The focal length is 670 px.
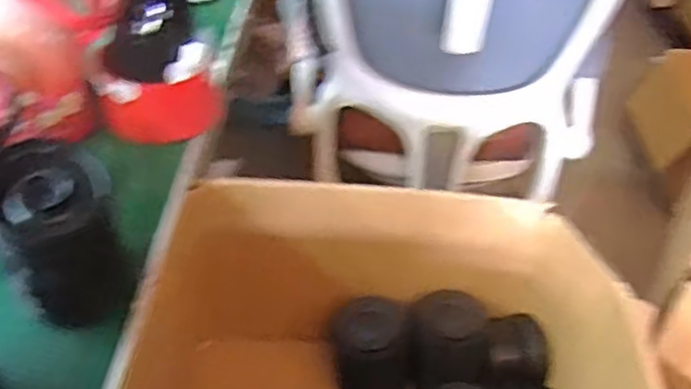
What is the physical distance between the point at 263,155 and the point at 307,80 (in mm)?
321

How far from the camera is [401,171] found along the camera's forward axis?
55.45 inches

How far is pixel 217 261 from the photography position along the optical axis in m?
1.13

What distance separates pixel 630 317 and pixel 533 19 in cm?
52.6

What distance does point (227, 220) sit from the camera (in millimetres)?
1122

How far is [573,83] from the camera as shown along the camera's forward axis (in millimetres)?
1377

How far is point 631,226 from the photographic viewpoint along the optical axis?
2.08 m

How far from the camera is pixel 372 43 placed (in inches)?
48.31

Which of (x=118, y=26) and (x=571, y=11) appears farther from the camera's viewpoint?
(x=571, y=11)

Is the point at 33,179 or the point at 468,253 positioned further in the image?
the point at 468,253

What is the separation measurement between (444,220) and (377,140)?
1.059 ft

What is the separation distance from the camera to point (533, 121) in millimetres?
1354

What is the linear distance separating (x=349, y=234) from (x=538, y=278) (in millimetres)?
327

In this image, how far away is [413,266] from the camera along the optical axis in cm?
116.7

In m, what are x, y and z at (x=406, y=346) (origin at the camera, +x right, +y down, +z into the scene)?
(0.103, 0.258, 1.127)

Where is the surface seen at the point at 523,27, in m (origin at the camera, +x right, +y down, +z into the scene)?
(0.300, -0.281, 1.128)

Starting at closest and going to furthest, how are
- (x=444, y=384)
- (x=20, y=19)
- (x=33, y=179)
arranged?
1. (x=33, y=179)
2. (x=20, y=19)
3. (x=444, y=384)

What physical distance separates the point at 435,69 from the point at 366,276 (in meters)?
0.39

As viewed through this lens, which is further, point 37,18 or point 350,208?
point 350,208

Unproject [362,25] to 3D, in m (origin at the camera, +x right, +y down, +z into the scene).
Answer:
(0.031, -0.301, 1.204)

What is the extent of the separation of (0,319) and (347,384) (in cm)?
59.5

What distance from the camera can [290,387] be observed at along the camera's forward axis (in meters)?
1.15

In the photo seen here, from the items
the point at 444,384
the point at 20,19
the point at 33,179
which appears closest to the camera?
the point at 33,179
